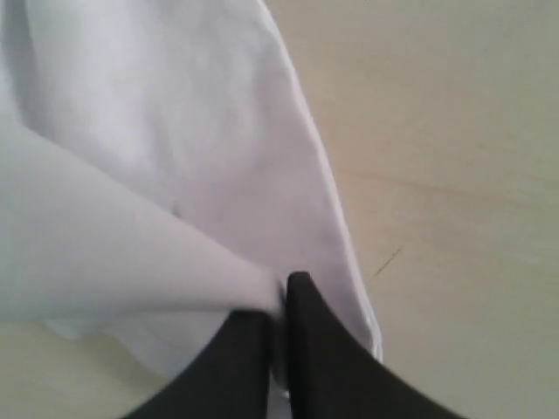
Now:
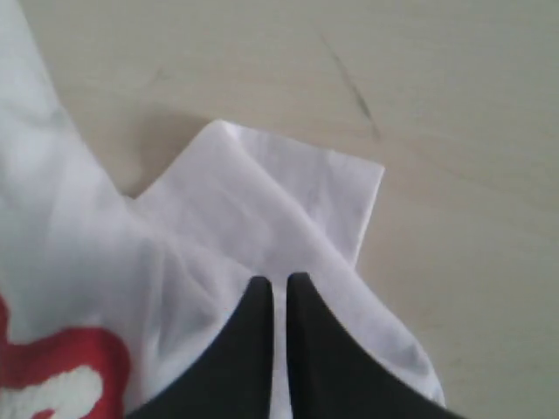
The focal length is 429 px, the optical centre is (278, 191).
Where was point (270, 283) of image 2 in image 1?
on the gripper
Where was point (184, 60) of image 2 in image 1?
out of view
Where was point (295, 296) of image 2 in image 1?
on the gripper
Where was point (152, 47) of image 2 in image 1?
out of view
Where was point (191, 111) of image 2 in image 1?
out of view
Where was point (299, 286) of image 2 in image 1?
on the gripper
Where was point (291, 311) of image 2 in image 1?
on the gripper
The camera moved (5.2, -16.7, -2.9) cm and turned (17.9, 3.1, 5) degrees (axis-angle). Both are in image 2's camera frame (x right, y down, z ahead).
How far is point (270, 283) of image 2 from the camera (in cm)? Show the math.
Same point in image 1: it moves with the camera, so can't triangulate
Depth ≈ 10.8 cm
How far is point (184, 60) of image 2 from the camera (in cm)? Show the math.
Same point in image 1: out of view, so can't triangulate
Depth ≈ 18.1 cm
